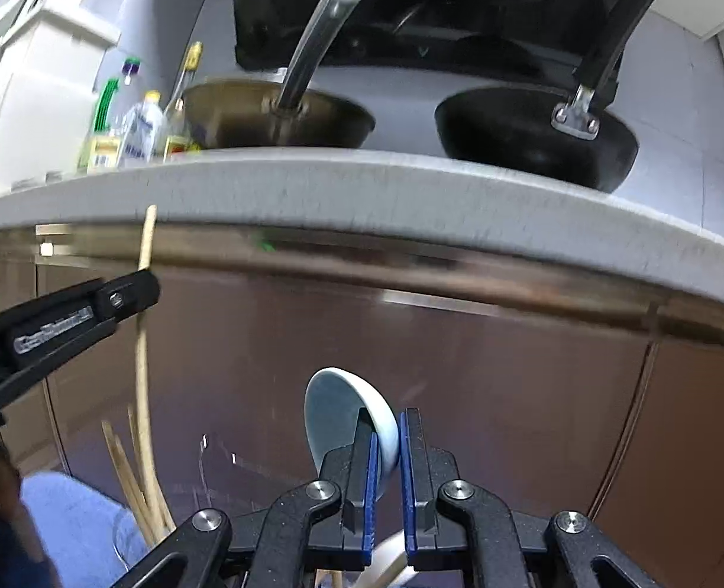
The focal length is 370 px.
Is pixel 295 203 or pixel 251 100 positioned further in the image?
pixel 251 100

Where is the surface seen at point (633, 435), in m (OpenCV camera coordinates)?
(0.198, 0.100, 0.197)

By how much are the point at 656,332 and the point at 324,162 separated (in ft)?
0.79

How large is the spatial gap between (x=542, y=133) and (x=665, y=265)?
0.25 metres

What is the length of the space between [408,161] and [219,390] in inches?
7.66

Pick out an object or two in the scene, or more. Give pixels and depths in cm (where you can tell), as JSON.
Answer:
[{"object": "pale blue spoon", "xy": [342, 411], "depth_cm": 13.7}, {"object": "handle", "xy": [390, 564]}, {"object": "brown cabinet doors", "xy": [498, 393], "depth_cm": 20.9}]

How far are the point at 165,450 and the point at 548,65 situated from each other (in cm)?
90.0

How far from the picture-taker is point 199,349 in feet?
0.78

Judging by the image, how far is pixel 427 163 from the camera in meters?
0.19

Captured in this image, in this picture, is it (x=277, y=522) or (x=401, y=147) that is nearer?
(x=277, y=522)

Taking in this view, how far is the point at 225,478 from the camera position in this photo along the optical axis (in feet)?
0.82

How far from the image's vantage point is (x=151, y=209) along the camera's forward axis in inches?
8.44

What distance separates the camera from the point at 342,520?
71 millimetres

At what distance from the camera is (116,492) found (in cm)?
28.5

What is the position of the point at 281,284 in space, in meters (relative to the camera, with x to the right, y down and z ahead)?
(-0.049, -0.006, 0.220)

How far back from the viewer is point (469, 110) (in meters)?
0.40

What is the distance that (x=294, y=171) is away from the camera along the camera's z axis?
0.667 ft

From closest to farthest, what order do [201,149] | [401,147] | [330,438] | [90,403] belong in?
[330,438] < [90,403] < [201,149] < [401,147]
